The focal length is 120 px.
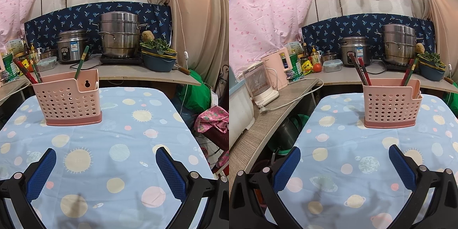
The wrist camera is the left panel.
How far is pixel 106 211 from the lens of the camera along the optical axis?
0.170 meters

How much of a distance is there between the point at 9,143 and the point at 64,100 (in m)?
0.242

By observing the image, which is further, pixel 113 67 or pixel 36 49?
pixel 36 49

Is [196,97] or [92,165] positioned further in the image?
[196,97]

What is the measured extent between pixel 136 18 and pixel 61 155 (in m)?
0.829

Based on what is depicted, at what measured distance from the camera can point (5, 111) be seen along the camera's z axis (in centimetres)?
51.7

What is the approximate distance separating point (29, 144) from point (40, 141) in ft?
0.124

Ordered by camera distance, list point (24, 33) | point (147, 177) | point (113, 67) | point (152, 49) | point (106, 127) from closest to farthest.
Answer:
1. point (147, 177)
2. point (106, 127)
3. point (152, 49)
4. point (113, 67)
5. point (24, 33)

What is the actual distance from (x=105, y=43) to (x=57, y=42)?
38.0 centimetres

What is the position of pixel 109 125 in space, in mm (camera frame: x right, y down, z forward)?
(-15, 32, 353)

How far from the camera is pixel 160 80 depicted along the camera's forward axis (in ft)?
1.996

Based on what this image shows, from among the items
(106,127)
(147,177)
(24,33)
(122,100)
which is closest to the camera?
(147,177)

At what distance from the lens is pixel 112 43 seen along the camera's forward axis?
680mm

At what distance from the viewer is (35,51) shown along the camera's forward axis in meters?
0.829

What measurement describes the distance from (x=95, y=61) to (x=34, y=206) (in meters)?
0.920

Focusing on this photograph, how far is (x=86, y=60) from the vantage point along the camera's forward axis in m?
0.885

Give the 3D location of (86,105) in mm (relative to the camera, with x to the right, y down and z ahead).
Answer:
(-75, -26, 330)

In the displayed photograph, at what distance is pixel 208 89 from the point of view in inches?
32.30

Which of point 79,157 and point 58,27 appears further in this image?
point 58,27

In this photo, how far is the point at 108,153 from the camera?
0.277 m

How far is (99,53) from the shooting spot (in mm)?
1083

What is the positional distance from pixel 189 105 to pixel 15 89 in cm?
112.1

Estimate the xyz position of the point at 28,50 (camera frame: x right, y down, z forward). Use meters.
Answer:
(-0.784, -0.599, 0.816)
